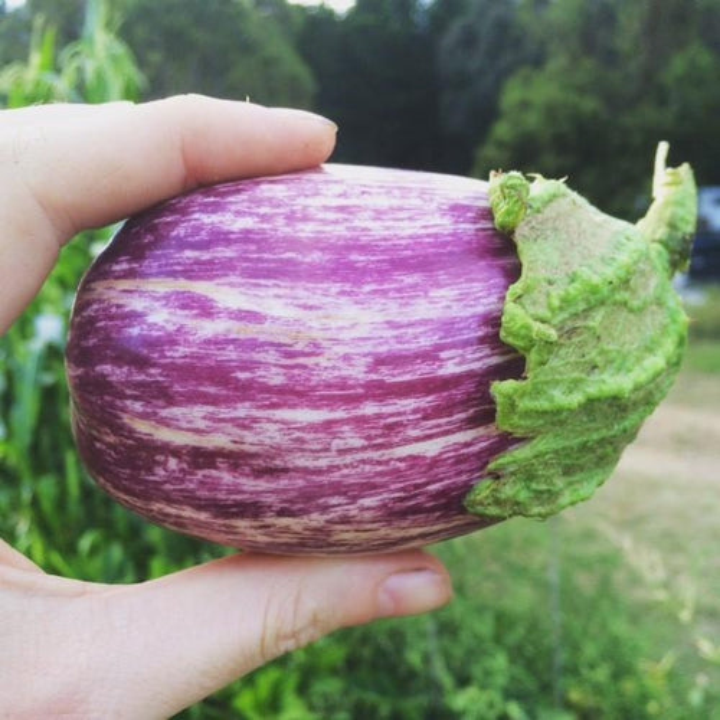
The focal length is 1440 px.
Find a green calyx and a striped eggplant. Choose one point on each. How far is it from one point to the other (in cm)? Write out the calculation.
Green calyx: at (583, 336), depth ≈ 27.9 cm
Striped eggplant: at (370, 353), depth ≈ 27.1 cm
Gap across the image ≈ 4.1 cm
Depth gap = 27.9 - 27.1 = 0.8 cm
Straight-line distance = sqrt(gap across the image^2 + depth gap^2) = sqrt(4.1^2 + 0.8^2) = 4.2 cm
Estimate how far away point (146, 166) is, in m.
0.310
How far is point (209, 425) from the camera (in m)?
0.276
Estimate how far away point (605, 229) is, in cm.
29.2
